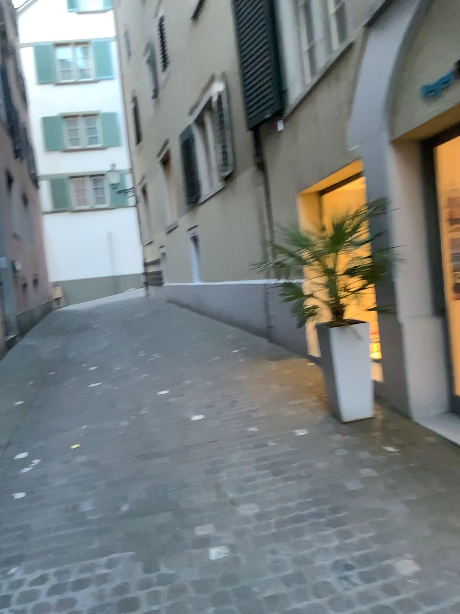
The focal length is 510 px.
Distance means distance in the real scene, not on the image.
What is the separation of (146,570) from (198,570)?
24 cm

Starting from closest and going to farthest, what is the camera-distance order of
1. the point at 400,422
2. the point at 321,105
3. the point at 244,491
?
the point at 244,491 < the point at 400,422 < the point at 321,105

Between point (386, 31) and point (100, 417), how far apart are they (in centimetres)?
363

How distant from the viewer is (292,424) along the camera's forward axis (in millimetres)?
3785

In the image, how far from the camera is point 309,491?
277cm

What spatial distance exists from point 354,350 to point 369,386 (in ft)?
1.02

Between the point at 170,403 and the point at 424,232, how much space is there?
2.57 meters

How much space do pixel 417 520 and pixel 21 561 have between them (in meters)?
1.87

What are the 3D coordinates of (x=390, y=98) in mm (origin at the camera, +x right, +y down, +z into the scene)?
(1091, -1362, 3445)

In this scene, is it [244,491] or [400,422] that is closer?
[244,491]

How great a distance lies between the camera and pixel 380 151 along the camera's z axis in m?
3.65

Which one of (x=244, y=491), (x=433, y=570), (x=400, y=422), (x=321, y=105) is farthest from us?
(x=321, y=105)

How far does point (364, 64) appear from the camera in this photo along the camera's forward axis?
3.57m

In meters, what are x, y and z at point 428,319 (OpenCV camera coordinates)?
(1.45, 0.14, 3.70)

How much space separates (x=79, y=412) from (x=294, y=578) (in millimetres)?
2940

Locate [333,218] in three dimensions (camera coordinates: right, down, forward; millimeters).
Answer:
(811, -638, 3975)

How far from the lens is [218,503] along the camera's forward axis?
8.99 feet

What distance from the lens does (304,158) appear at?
15.5ft

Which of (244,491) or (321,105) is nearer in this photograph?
(244,491)

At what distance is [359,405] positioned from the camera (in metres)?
3.70

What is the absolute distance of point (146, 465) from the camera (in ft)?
10.9

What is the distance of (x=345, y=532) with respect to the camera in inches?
92.9

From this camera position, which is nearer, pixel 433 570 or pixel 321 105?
pixel 433 570
